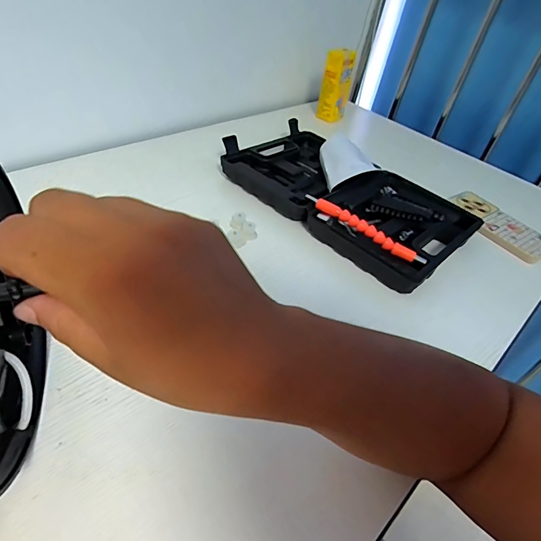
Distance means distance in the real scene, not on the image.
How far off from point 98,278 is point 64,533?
0.221m

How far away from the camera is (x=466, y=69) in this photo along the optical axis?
2.853ft

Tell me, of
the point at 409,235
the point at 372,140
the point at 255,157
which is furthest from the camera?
the point at 372,140

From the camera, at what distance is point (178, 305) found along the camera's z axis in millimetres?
128

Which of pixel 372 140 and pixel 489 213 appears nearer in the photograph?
pixel 489 213

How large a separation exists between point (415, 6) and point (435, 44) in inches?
3.71

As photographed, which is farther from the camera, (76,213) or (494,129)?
(494,129)

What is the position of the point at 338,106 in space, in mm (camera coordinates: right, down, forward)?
(144, -346, 815)

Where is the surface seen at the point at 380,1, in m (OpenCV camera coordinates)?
(0.257, -0.625, 0.899)

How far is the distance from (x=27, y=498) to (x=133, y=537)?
0.077 meters

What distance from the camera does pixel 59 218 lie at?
13.7cm

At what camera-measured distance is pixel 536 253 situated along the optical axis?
0.553 m

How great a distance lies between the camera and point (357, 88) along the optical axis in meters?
1.078

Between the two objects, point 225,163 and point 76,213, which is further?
point 225,163

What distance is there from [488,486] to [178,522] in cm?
20.0

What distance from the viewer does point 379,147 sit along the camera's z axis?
101.8cm

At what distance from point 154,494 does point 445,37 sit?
1.043 metres

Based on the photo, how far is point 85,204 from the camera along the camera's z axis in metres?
0.149

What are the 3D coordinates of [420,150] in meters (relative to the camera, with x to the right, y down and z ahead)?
(0.353, -0.283, 0.914)

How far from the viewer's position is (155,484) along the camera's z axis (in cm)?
26.9

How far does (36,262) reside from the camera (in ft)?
0.410

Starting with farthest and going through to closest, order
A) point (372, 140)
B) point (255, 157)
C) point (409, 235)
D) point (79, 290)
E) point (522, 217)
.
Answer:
1. point (372, 140)
2. point (522, 217)
3. point (255, 157)
4. point (409, 235)
5. point (79, 290)
